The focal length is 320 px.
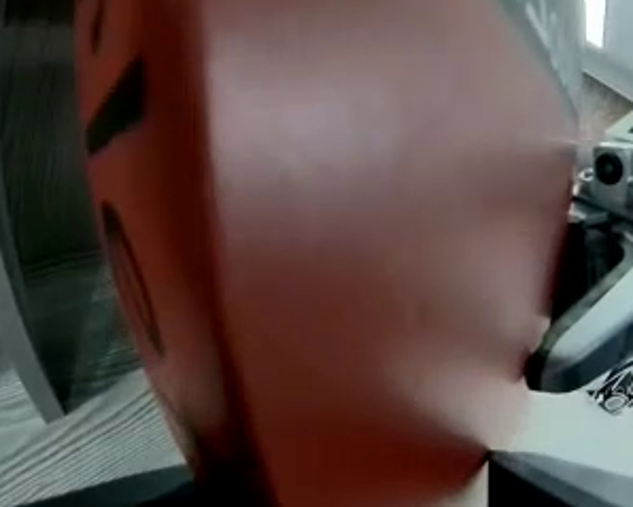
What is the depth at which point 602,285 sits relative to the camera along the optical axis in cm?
11.0

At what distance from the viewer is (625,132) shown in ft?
0.44

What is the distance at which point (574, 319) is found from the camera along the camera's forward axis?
10.7 centimetres

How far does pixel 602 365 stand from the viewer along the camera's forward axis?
0.10 meters

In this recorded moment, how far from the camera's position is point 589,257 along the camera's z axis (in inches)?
5.56

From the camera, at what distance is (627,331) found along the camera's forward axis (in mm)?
93
